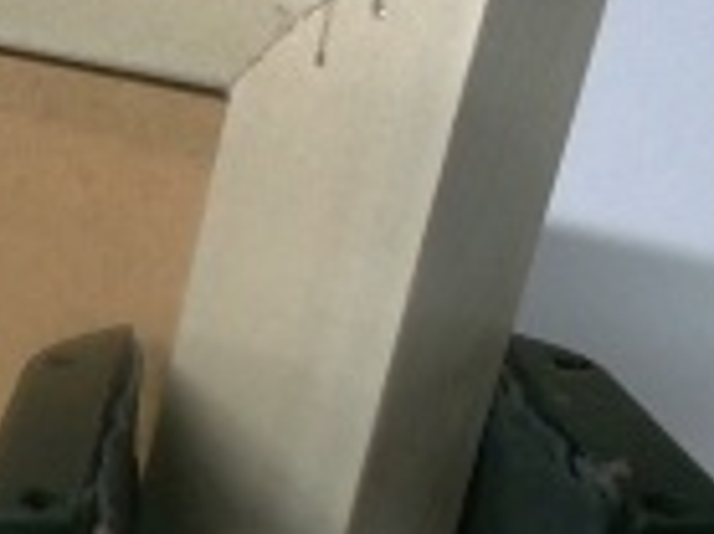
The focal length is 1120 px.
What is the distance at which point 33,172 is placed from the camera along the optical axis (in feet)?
0.40

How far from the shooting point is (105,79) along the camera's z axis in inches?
4.34

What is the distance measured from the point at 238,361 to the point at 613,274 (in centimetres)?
15.1

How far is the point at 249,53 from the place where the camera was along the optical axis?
0.298 feet

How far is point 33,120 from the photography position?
12.1 centimetres

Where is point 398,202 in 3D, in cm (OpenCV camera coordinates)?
(0.3, -0.4, 8.2)

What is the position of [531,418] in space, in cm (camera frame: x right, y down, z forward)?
(1.3, 1.2, 8.8)

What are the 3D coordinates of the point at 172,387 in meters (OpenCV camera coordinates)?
(-0.016, 0.010, 0.093)

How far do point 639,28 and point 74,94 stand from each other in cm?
18.6

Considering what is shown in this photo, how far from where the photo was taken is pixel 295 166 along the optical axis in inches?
3.42

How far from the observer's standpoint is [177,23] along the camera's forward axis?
95mm

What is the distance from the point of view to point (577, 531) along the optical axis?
79 mm

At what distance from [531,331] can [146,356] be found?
131 millimetres

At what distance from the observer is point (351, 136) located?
84mm

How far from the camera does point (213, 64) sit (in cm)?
9.3

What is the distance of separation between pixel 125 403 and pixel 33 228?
41mm
